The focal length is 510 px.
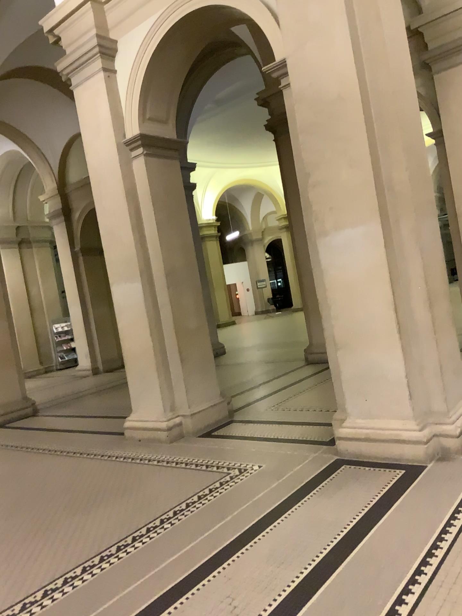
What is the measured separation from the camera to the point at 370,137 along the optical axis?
373 centimetres

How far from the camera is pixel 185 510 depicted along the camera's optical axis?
352cm

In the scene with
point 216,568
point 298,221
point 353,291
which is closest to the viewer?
point 216,568

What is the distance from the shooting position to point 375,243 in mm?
3744

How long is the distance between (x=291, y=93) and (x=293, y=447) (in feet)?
9.58

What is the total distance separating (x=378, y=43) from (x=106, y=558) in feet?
13.0

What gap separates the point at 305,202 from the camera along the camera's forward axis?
4.15 m

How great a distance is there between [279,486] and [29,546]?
1713 mm

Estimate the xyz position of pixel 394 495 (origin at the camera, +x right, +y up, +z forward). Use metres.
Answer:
(1.02, -1.20, 3.17)

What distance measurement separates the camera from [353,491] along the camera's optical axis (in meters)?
3.35

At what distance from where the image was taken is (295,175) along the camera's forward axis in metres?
4.12

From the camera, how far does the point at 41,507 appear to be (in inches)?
159

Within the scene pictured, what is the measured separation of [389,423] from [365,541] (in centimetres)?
130

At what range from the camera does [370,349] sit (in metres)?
3.87

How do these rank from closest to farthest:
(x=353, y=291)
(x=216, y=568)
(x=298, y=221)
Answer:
(x=216, y=568), (x=353, y=291), (x=298, y=221)

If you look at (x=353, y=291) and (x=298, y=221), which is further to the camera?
(x=298, y=221)

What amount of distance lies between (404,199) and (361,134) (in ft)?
1.91

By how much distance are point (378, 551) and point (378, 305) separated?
5.76 ft

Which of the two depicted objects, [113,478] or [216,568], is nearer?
[216,568]

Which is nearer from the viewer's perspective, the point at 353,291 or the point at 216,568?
the point at 216,568

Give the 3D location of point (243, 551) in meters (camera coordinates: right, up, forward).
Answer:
(0.07, -1.37, 2.82)

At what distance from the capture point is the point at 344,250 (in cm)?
391

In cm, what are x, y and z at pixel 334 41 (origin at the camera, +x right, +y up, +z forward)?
(77, 191, 376)
